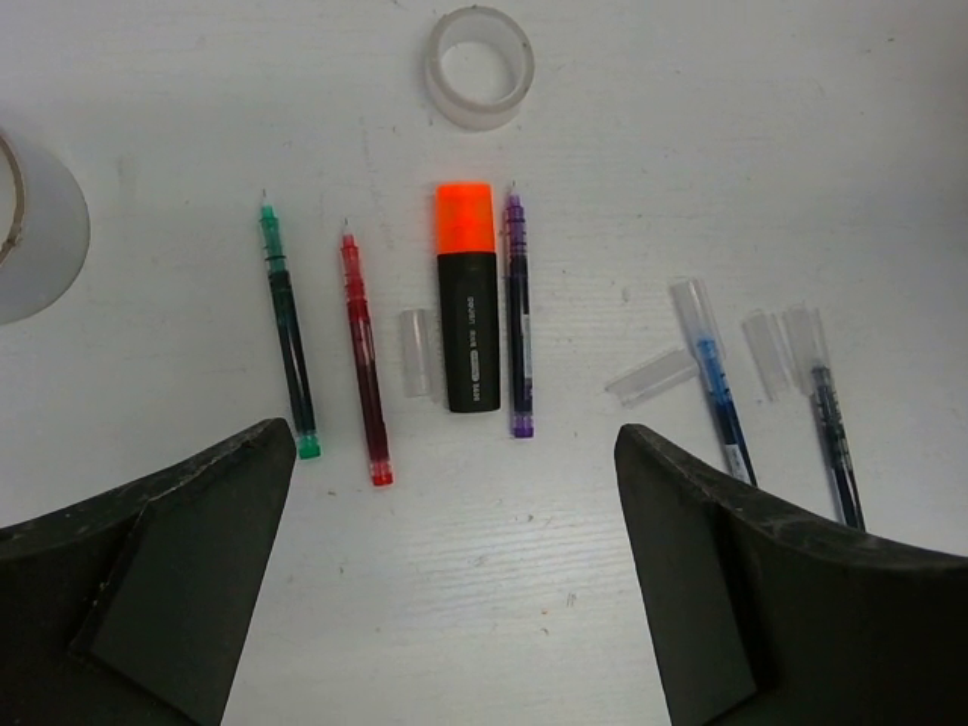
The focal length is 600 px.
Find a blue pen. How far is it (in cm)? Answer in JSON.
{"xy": [693, 309], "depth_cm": 29.8}
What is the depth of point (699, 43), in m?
0.304
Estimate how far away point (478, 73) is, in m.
0.286
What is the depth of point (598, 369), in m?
0.292
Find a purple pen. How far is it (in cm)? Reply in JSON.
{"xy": [519, 309], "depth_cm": 28.0}
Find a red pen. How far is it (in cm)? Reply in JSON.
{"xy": [381, 472], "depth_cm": 27.1}
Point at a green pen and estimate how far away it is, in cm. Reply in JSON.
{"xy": [294, 362], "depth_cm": 26.6}
